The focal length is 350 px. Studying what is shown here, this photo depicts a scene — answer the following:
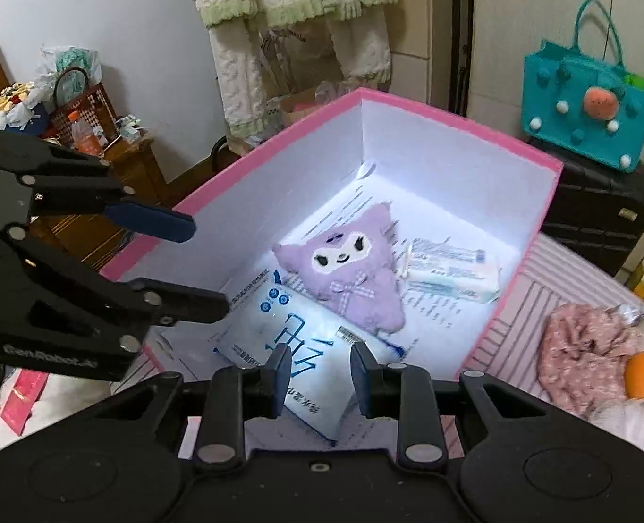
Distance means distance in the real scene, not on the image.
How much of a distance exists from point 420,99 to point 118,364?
1.227 meters

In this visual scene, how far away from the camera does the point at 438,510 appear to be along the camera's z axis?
0.042 metres

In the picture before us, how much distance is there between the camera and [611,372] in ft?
0.608

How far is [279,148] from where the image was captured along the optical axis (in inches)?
11.00

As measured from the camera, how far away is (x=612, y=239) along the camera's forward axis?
633mm

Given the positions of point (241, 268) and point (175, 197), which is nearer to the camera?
point (241, 268)

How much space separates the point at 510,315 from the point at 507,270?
0.047 m

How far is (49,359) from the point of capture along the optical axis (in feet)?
0.271

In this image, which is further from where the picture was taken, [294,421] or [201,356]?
[201,356]

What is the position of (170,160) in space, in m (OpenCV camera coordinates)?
(-0.657, -0.445, 1.393)

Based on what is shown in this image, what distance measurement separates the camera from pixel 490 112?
33.85 inches

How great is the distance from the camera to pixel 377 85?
3.645 feet

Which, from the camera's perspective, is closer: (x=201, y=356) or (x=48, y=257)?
(x=48, y=257)

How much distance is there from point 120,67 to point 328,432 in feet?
4.501

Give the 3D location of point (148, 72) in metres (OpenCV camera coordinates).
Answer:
(-0.664, -0.736, 1.102)

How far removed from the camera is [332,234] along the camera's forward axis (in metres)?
0.298

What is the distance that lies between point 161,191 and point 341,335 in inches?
38.84

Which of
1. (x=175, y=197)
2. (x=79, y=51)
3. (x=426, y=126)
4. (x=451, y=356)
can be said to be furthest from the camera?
(x=175, y=197)

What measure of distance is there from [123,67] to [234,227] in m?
1.208

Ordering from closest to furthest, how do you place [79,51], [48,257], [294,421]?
[48,257], [294,421], [79,51]

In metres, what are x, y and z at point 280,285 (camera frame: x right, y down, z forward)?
(-0.034, 0.019, 0.282)

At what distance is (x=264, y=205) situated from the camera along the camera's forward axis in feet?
0.979

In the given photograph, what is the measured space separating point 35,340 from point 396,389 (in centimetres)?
11.1
